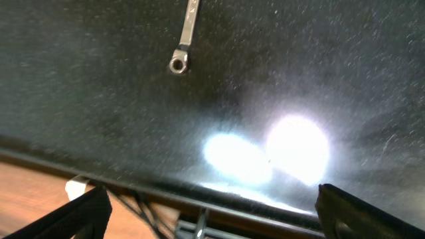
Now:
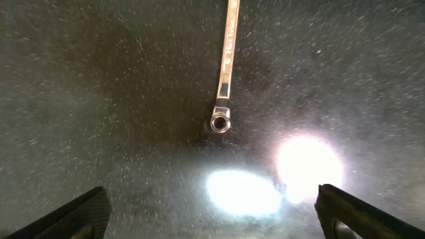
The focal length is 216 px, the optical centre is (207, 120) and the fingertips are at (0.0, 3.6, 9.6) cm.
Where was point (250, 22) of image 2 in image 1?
out of view
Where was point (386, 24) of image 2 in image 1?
out of view
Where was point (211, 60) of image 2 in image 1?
[179, 9]
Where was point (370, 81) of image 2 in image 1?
[317, 46]
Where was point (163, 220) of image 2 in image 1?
[126, 143]
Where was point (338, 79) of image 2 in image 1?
[289, 40]
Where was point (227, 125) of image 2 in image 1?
[183, 67]
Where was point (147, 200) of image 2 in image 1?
[115, 125]
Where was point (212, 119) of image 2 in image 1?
[171, 60]
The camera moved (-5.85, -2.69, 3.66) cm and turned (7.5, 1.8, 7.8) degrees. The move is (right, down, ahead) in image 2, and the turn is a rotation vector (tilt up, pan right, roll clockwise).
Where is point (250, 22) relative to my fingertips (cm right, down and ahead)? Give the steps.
Match in image 1: out of view, so can't triangulate
Depth by eye ≈ 21.9 cm
Right of the camera = (x - centre x) × depth / focal length = (250 - 207) × 21.9 / 216 = 4.4 cm
Down from the camera = (y - centre y) × depth / focal length = (22 - 120) × 21.9 / 216 = -9.9 cm
From the fingertips = (right, down, depth) - fingertips = (4.4, -9.9, 21.9) - (0.0, 3.6, 9.6) = (4.4, -13.5, 12.3) cm
Is that point where the fingertips would close? no
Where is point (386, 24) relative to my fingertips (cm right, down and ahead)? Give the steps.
Match in image 1: out of view, so can't triangulate
Depth by eye ≈ 20.9 cm
Right of the camera ≈ 17.5 cm
Down from the camera ≈ -9.4 cm
From the fingertips = (right, down, depth) - fingertips = (17.5, -9.4, 20.9) - (0.0, 3.6, 9.6) = (17.5, -13.0, 11.3) cm
Is that point where the fingertips would close? no
